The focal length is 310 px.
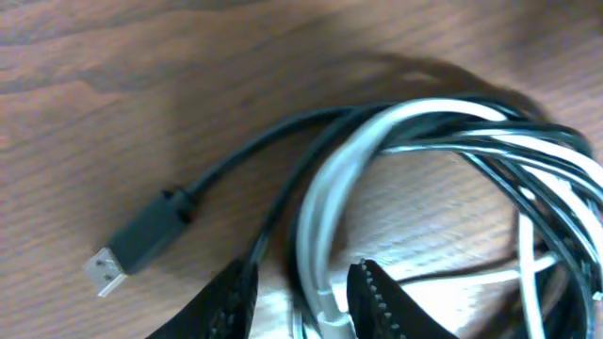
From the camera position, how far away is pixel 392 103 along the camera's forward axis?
4.11 inches

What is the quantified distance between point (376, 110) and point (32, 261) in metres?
0.135

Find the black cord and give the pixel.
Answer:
[234, 158]

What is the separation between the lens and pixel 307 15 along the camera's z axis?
102 mm

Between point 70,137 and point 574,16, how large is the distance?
0.177 metres

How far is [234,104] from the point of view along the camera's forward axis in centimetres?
10.5

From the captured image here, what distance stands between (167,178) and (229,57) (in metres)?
0.047

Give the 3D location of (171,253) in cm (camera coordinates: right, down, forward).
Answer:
(-4.8, 3.1, 11.1)

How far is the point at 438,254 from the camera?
0.364ft

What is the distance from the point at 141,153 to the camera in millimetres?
107

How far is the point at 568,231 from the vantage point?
0.098m

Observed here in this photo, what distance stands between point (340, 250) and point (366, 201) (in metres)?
0.021

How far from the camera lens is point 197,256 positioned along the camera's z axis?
11.1 cm

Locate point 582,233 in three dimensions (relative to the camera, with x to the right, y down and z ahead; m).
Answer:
(0.090, 0.020, 0.098)

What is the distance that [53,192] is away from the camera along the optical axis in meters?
0.108
